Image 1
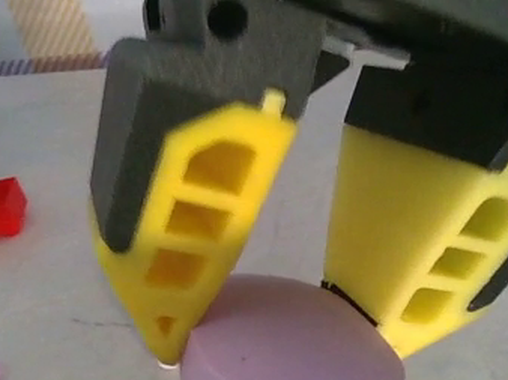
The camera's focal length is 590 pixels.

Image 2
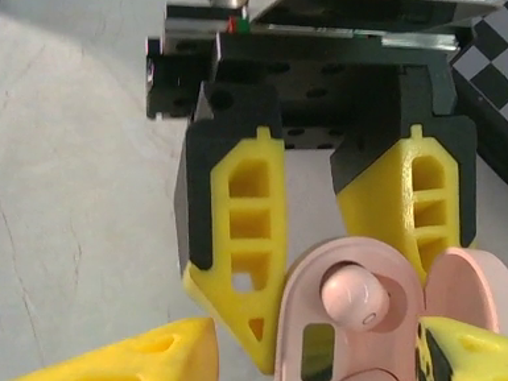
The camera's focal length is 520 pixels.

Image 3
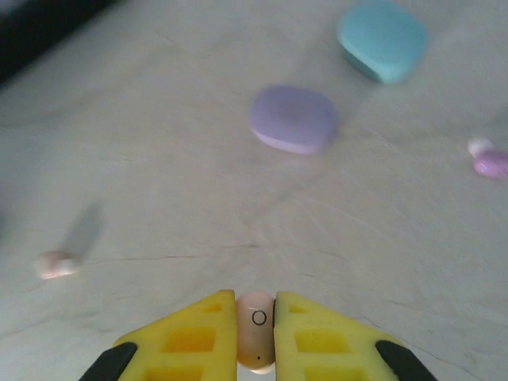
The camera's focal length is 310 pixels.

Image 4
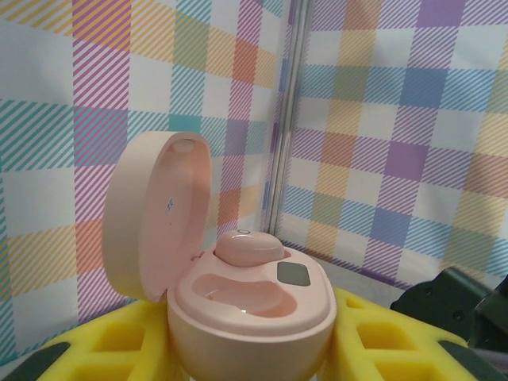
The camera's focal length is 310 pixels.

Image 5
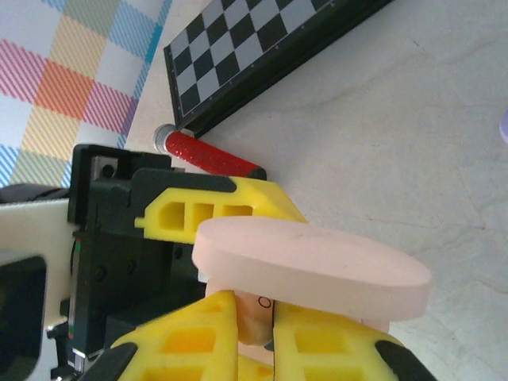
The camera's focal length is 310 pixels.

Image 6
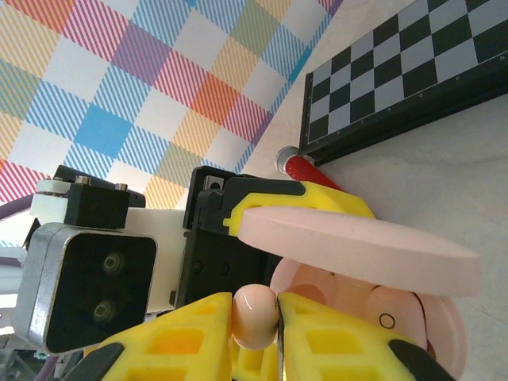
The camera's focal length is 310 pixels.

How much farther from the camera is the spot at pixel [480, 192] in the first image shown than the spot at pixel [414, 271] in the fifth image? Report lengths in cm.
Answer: 3.9 cm
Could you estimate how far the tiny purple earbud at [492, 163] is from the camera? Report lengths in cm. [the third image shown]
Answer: 18.4 cm
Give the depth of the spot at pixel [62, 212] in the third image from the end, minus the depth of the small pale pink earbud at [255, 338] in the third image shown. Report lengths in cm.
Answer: 36.6 cm
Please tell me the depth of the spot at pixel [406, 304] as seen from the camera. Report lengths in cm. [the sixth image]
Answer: 8.1 cm
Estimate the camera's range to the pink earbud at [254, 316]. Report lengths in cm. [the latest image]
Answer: 8.4 cm
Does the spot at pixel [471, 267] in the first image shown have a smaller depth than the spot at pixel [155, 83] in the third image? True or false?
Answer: true
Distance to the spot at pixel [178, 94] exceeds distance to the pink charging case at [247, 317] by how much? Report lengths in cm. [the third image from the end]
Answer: 52.8 cm
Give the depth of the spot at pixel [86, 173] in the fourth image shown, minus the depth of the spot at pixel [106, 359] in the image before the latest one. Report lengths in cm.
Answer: 41.3 cm
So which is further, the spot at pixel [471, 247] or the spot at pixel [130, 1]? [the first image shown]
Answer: the spot at pixel [130, 1]
